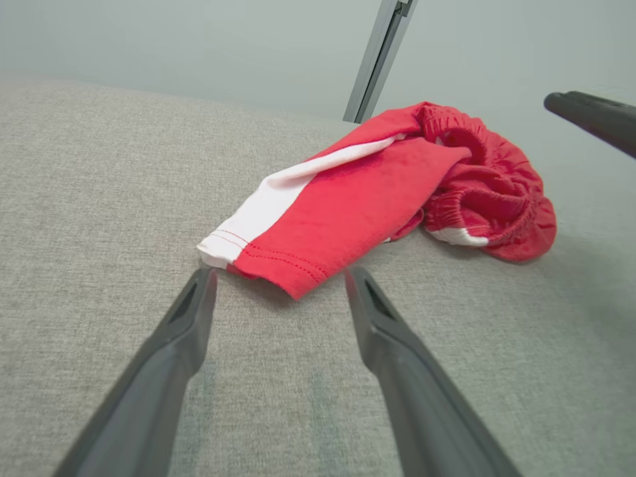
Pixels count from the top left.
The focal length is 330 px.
Input: I'm trying to figure out if the spot at pixel (101, 159) or the spot at pixel (226, 351) is closer to the camera. Which? Reply in plain English.
Output: The spot at pixel (226, 351) is in front.
Input: Tell me how far into the scene the spot at pixel (480, 324) sits, measured from the camera. Answer in centimeters. Reply in plain English.
Output: Approximately 19.0 centimeters.
Input: Quick sanity check: the spot at pixel (532, 252) more than 30 centimeters out from the camera?
Output: no
Input: What's the range from the camera to the spot at pixel (434, 63)? Answer in centimeters. Reply in plain English.
Output: That's 65.5 centimeters.
